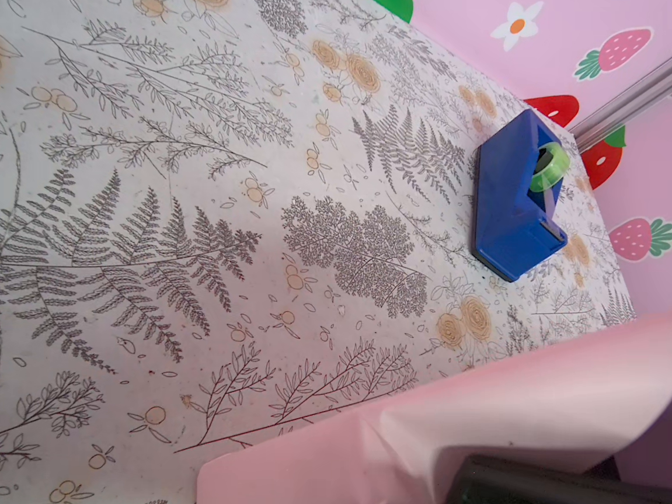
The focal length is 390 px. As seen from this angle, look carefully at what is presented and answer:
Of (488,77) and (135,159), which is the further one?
(488,77)

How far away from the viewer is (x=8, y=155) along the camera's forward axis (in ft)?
0.66

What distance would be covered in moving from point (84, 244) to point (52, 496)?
0.346ft

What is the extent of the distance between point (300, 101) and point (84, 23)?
0.14 metres

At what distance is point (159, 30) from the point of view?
0.28 meters

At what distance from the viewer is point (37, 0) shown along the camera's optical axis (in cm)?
24.3

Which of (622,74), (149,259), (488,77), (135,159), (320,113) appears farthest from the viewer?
(622,74)

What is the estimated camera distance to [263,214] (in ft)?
0.87

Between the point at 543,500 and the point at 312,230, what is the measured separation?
0.726ft

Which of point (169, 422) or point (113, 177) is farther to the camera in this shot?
point (113, 177)

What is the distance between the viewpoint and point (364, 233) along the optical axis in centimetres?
30.9

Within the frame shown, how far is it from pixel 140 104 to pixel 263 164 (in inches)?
3.03

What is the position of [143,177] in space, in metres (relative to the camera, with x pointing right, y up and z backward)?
(-0.107, 0.037, -0.231)

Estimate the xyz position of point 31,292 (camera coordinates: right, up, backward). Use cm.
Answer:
(-13.4, -1.8, -17.9)

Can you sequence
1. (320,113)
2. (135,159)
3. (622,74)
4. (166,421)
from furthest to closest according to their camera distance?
(622,74), (320,113), (135,159), (166,421)

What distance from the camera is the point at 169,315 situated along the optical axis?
206mm

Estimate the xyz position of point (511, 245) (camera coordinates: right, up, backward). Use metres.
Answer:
(0.163, 0.003, -0.359)

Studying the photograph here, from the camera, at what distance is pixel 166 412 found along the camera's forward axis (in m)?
0.18

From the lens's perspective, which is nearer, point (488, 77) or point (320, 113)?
point (320, 113)

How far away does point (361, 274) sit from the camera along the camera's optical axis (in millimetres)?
290

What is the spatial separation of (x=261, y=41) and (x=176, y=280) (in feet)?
0.68

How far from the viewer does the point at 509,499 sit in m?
0.08

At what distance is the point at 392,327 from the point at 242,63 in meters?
0.21
